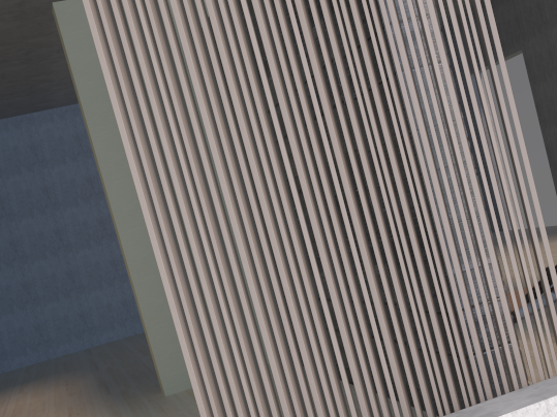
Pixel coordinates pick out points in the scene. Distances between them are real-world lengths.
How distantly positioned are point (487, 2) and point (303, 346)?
1.11m

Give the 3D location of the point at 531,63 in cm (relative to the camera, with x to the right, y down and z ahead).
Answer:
(284, -163, 1020)

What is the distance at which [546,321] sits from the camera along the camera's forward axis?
260 centimetres

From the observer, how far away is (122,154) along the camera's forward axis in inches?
232

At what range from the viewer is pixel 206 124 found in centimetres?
242

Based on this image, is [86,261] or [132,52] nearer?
[132,52]

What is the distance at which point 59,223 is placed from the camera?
35.8 ft

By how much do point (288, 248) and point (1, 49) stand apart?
232 inches

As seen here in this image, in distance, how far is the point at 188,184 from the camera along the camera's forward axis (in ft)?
7.84

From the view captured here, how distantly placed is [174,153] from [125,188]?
11.6 ft

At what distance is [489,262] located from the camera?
313 cm

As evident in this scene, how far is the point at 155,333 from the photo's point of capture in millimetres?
5845

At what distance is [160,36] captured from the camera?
2.41 m

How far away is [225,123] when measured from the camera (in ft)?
8.08

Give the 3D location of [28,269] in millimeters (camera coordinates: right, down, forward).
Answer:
(-2830, 714, 10784)

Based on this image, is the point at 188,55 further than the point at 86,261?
No

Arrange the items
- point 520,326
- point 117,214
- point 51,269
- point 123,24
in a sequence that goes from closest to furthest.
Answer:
point 123,24, point 520,326, point 117,214, point 51,269

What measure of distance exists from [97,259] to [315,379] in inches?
346

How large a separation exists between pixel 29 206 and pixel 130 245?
17.5 ft

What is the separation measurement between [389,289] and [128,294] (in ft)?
28.8

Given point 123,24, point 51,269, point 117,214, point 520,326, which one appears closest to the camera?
point 123,24

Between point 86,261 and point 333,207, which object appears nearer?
point 333,207

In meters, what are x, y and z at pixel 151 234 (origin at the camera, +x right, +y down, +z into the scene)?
(-0.32, 0.07, 2.36)
